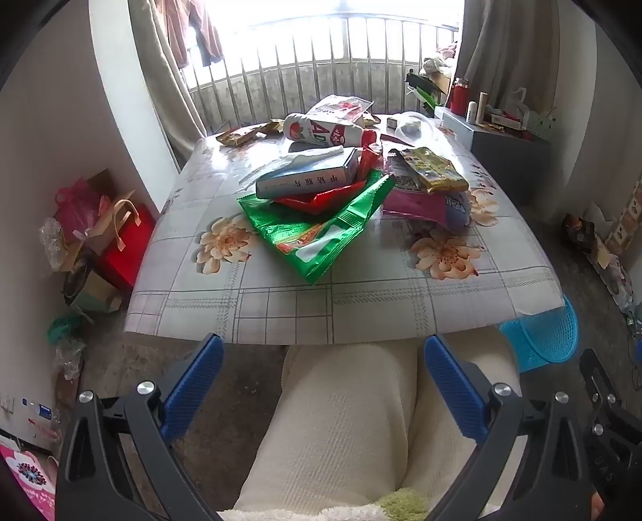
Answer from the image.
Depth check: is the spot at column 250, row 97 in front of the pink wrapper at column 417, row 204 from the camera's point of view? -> No
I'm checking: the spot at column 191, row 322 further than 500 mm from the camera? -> No
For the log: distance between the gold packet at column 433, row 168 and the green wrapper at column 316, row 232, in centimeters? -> Somewhere around 18.8 cm.
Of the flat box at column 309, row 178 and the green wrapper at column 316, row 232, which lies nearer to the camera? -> It's the green wrapper.
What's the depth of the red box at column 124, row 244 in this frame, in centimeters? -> Somewhere near 77.1 cm.
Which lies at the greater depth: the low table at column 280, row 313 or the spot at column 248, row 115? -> The spot at column 248, row 115.
